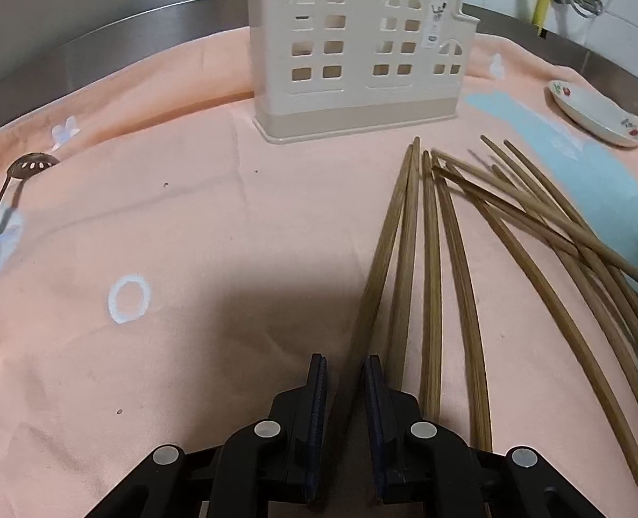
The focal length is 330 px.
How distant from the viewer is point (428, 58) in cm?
22.4

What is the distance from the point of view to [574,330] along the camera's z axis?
128 mm

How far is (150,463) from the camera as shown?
6.2 centimetres

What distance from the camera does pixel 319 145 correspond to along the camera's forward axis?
234 mm

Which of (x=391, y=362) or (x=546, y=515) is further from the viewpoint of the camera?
(x=391, y=362)

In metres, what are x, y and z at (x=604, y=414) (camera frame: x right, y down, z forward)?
(0.135, 0.072, 0.100)

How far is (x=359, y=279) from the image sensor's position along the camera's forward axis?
0.502 feet

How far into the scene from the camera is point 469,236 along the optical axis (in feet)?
0.571

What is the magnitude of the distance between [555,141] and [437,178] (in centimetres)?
21.0

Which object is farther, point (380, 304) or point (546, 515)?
point (380, 304)

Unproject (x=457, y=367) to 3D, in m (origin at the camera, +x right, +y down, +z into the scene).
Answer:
(0.057, 0.044, 0.123)

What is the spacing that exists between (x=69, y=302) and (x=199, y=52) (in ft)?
0.809

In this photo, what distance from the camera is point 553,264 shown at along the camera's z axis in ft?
0.531

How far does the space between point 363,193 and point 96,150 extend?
0.779 feet

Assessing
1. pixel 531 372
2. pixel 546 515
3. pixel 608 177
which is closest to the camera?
pixel 546 515

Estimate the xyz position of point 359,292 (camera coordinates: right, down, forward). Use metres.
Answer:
(0.018, 0.015, 0.148)

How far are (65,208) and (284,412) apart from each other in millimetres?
219

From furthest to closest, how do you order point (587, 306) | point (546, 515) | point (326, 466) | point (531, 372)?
point (587, 306) > point (531, 372) > point (326, 466) > point (546, 515)

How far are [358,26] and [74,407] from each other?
27.0 cm

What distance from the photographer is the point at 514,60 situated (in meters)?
0.370

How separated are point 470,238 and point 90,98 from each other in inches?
14.08

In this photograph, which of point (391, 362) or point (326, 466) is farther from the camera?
point (391, 362)

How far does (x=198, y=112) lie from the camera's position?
0.279 metres
